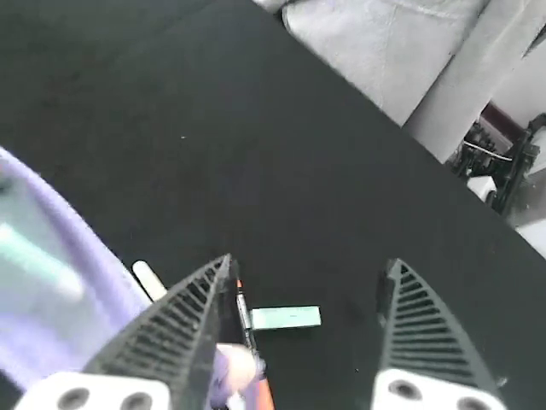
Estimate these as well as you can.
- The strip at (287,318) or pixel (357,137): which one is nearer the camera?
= strip at (287,318)
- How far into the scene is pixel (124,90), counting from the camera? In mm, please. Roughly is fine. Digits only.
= 373
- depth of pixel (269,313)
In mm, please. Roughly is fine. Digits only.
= 327
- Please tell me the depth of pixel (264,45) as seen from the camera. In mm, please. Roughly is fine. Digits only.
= 446
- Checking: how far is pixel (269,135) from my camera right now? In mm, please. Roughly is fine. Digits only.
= 402
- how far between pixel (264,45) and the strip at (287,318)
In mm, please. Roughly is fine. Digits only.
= 302
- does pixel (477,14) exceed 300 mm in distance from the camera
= Yes
